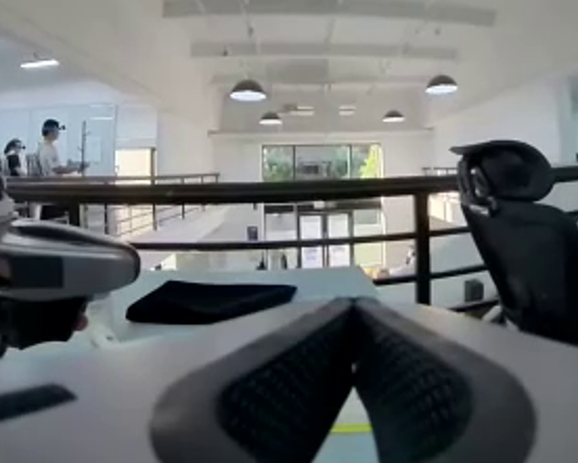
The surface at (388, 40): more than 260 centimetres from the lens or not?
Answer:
Yes.
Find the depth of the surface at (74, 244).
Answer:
20.1 centimetres.
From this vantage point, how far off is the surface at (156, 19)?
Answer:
409.2 centimetres.
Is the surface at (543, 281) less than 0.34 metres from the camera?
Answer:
No.
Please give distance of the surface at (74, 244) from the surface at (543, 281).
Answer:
85.6 centimetres.
